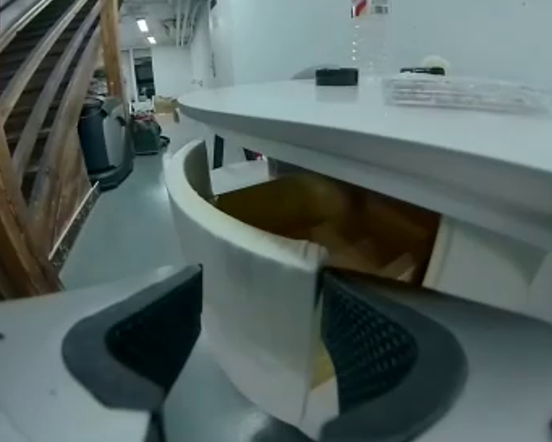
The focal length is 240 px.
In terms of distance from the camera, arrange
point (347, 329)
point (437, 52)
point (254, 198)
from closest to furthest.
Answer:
point (347, 329) → point (254, 198) → point (437, 52)

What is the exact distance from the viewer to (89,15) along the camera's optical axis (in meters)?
1.12

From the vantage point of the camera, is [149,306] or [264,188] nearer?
[149,306]

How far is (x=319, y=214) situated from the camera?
15.86 inches

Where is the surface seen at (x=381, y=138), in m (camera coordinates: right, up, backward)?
(0.026, 0.019, -0.055)

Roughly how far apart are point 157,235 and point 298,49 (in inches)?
49.55

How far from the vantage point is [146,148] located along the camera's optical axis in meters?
2.42

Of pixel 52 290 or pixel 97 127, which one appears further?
pixel 97 127

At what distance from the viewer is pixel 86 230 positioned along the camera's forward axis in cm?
127.5

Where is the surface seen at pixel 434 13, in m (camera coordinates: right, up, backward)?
(0.419, 0.486, -0.410)

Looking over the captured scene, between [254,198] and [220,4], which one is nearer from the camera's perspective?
[254,198]

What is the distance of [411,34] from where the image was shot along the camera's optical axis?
0.49 metres

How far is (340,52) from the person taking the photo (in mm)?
772

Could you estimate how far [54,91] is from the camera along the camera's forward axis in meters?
0.81

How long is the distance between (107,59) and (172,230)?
6.366 feet

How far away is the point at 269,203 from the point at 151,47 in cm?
474.7

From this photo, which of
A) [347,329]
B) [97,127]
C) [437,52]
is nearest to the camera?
[347,329]

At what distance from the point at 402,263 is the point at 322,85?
0.19 metres

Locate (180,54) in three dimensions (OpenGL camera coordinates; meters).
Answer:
(-1.745, 2.912, -3.502)

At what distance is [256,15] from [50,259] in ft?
6.45

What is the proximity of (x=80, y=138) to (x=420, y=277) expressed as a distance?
205.6 cm

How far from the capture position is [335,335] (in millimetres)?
93

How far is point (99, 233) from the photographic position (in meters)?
1.27
